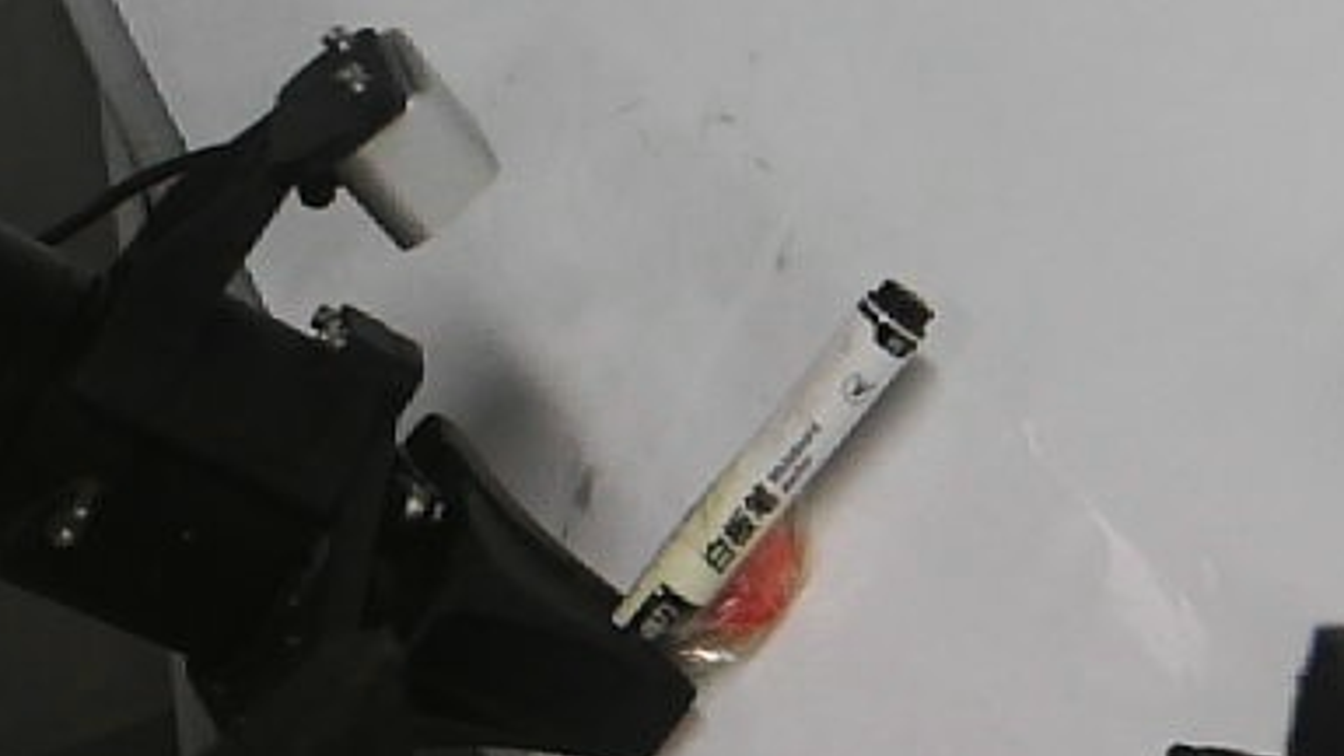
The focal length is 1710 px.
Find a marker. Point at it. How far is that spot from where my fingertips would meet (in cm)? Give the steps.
Where the fingertips would meet: pixel (884, 754), depth ≈ 11.7 cm
Marker: pixel (880, 334), depth ≈ 36.5 cm
Forward = object depth - fingertip depth = 36.5 - 11.7 = 24.8 cm
Right of the fingertips ≈ 0.0 cm
Down from the fingertips ≈ -2.2 cm
Straight-line distance = √(forward² + right² + down²) = √(24.8² + 0.0² + (-2.2)²) = 24.9 cm
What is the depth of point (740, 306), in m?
0.413
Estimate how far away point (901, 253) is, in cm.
39.1
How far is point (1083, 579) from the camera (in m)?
0.333
